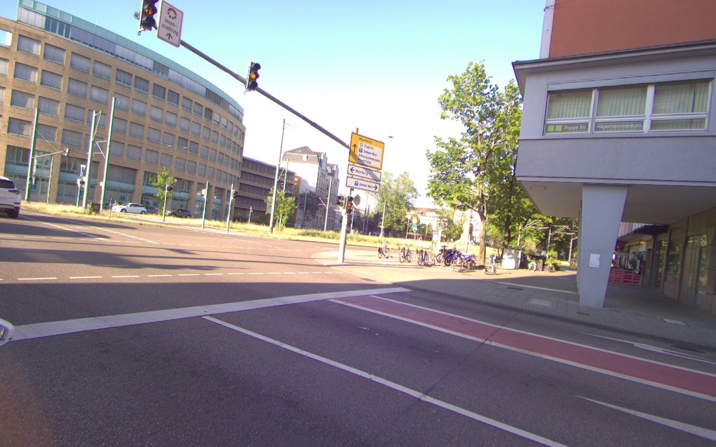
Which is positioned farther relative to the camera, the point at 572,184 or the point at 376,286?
the point at 572,184

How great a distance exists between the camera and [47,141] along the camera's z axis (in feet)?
167

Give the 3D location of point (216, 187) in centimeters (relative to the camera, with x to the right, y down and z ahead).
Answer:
(-3001, -933, 7707)

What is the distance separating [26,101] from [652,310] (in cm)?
6844

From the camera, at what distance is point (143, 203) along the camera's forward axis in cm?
6180

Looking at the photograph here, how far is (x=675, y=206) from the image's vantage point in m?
14.8

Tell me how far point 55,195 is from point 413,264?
54.8 meters

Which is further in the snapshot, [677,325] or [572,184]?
[572,184]

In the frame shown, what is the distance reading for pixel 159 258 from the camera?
10.6 metres

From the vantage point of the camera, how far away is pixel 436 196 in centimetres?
2687

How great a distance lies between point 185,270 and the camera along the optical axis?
365 inches

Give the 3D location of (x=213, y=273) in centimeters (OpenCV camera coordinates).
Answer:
(-371, 99, 938)

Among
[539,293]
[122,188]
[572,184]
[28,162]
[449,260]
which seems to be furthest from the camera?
[122,188]

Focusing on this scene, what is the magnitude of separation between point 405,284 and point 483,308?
319cm

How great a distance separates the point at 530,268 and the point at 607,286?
911 inches

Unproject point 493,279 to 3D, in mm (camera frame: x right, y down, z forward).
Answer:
(7264, 2382, 19917)

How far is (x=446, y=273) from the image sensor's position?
19608 millimetres

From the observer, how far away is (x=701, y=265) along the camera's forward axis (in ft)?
50.4

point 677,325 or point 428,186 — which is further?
point 428,186

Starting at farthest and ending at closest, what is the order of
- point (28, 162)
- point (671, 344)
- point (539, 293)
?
1. point (28, 162)
2. point (539, 293)
3. point (671, 344)

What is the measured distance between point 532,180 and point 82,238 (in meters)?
15.9

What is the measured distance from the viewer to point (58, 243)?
1080cm

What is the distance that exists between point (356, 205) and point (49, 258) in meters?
12.0
